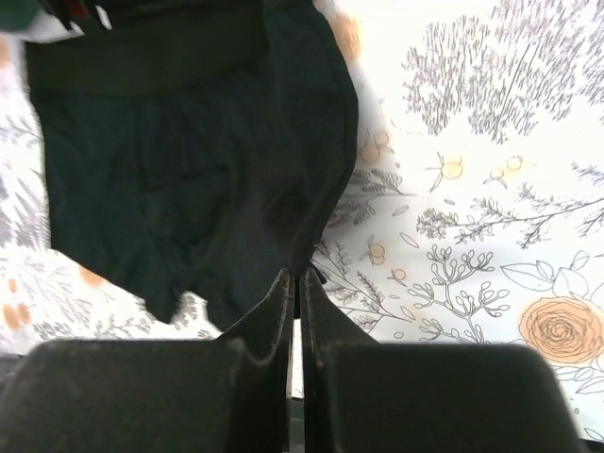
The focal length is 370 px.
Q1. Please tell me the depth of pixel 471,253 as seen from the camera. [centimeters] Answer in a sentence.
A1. In this image, the depth of pixel 471,253 is roughly 20.9 centimeters.

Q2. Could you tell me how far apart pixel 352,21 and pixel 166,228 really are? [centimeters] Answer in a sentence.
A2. distance from pixel 352,21 to pixel 166,228 is roughly 21.4 centimeters

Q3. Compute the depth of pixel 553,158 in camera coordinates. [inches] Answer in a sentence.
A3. Measured from the camera, pixel 553,158 is 7.2 inches away.

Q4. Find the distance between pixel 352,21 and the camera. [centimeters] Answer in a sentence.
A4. The distance from the camera to pixel 352,21 is 21.1 centimeters.

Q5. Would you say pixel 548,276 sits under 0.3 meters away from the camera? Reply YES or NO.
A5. YES

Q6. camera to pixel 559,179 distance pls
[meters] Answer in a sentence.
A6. The range from the camera to pixel 559,179 is 0.183 meters.

